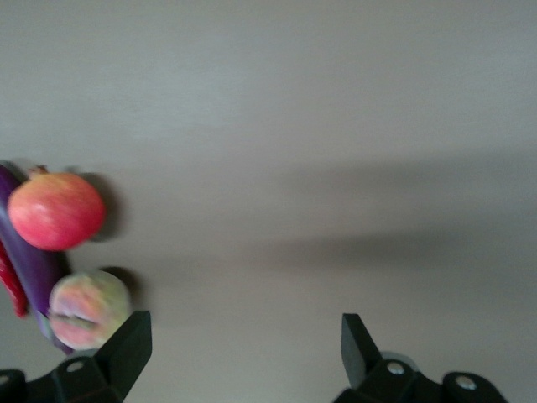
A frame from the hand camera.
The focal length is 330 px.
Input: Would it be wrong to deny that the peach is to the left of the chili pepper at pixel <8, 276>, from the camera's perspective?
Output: no
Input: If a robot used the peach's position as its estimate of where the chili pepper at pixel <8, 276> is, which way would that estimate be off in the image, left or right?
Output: right
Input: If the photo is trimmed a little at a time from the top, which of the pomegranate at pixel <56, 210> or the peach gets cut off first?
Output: the pomegranate
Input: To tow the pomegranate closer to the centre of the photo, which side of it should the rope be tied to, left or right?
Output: right
